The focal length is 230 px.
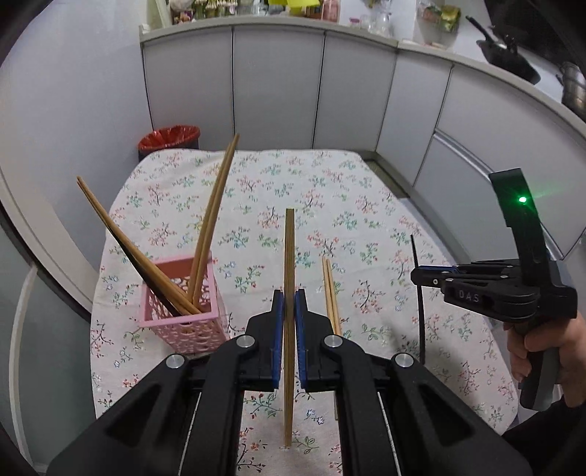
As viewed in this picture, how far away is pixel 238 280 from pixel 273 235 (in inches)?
3.93

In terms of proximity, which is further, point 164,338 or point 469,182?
point 469,182

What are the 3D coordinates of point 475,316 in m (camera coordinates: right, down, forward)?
(0.308, 0.130, 0.270)

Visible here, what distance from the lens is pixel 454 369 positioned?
217 mm

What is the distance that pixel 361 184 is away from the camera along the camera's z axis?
0.50 meters

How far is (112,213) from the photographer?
33.1cm

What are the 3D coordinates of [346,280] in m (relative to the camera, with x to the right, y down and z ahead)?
(0.079, 0.062, 0.323)

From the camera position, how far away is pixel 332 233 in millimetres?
388

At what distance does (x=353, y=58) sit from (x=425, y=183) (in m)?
0.68

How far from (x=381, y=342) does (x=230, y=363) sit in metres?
0.25

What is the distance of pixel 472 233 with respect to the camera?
0.66 m

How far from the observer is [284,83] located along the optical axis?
84.3 cm

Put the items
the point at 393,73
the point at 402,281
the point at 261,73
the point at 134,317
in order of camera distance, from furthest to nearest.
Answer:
1. the point at 393,73
2. the point at 261,73
3. the point at 402,281
4. the point at 134,317

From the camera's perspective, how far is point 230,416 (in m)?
0.04

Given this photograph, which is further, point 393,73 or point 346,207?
point 393,73

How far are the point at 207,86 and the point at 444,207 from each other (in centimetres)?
113.3

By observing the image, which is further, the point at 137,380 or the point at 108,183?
the point at 108,183

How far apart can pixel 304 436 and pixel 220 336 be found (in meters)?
0.15

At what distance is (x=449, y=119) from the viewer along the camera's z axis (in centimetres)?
64.5

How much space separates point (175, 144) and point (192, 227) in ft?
1.59

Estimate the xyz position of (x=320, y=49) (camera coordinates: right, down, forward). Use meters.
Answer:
(0.127, -0.837, 0.743)

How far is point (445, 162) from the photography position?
2.414ft

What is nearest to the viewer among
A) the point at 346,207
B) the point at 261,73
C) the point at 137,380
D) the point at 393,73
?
the point at 137,380
